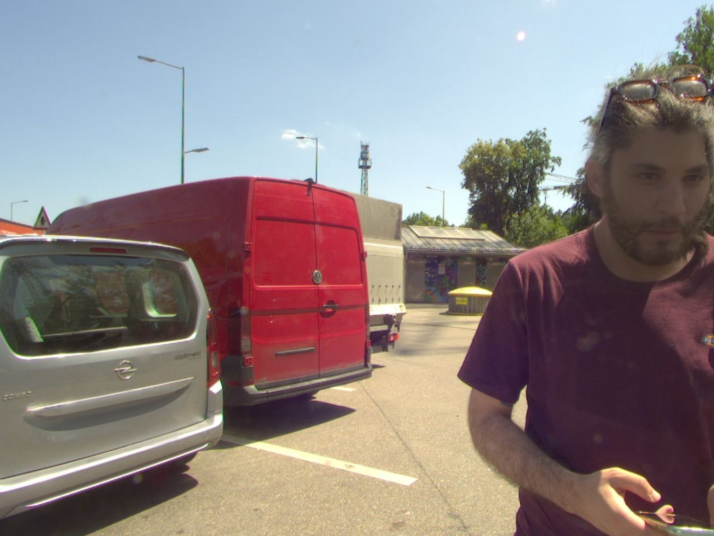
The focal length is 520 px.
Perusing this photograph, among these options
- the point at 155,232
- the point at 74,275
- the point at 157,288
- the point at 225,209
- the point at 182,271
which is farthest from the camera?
the point at 155,232

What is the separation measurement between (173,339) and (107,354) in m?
0.52

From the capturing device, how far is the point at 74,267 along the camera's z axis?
329cm

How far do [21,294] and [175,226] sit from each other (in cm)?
261

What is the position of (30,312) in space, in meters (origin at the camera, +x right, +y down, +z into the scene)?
(-1.98, 0.25, 3.23)

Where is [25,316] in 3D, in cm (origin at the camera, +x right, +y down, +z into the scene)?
(-198, 28, 316)

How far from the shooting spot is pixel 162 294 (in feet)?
12.5

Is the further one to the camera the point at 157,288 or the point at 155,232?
the point at 155,232

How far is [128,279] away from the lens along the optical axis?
14.5ft

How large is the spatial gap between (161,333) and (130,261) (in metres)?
0.51

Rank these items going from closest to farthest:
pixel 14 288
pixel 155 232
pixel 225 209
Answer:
pixel 14 288 < pixel 225 209 < pixel 155 232

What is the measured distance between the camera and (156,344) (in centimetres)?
364

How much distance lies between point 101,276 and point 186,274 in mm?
608

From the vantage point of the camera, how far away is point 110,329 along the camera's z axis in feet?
11.0

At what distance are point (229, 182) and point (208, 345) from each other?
73.3 inches

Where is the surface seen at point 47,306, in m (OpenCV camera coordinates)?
(-2.01, 0.23, 3.43)

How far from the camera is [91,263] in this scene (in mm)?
3411

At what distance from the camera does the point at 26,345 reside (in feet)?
9.82

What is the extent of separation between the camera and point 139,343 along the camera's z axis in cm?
348

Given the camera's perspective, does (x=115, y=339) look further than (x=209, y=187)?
No

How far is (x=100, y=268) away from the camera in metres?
3.41

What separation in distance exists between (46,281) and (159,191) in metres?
3.10
